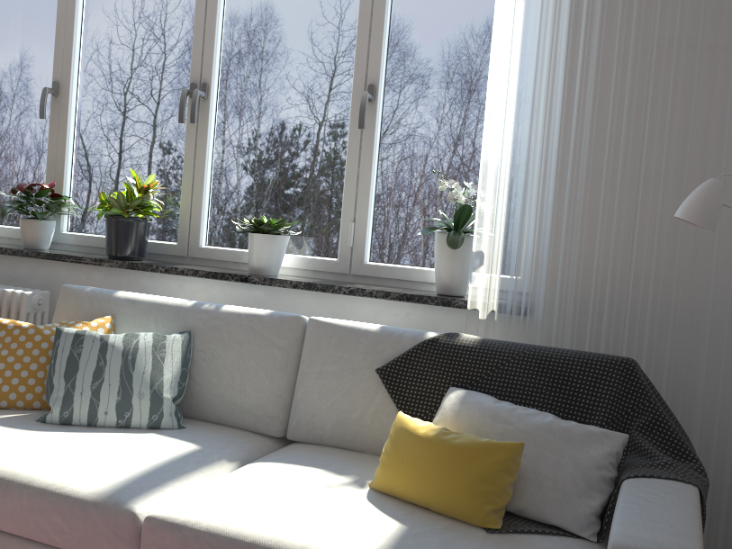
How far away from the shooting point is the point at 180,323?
2761 mm

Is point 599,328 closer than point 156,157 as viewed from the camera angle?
Yes

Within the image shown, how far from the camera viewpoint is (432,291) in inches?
119

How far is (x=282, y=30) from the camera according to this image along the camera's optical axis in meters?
3.28

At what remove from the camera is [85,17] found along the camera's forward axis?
3.65 metres

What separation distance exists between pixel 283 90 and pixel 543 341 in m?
1.50

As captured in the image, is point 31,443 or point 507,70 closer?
point 31,443

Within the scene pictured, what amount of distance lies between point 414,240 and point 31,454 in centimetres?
157

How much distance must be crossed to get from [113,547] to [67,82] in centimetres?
244

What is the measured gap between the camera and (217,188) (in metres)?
3.41

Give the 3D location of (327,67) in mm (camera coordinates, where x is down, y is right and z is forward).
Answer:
(-839, -157, 3213)

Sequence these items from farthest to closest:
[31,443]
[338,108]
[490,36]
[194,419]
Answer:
1. [338,108]
2. [490,36]
3. [194,419]
4. [31,443]

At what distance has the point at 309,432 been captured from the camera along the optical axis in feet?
8.32

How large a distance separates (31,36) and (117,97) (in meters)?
0.60

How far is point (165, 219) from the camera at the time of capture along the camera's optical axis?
3510 millimetres

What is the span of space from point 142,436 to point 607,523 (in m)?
1.34

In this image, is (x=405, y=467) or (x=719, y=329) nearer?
(x=405, y=467)

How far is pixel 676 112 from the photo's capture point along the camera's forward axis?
8.05 ft

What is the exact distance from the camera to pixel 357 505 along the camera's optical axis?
1.98m

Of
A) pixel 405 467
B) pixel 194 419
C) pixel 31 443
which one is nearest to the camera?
pixel 405 467

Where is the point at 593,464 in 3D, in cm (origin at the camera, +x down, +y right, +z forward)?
(47, 56, 200)

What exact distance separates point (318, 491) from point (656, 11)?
174 centimetres

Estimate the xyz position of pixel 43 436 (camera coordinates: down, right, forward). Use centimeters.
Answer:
(47, -94, 232)
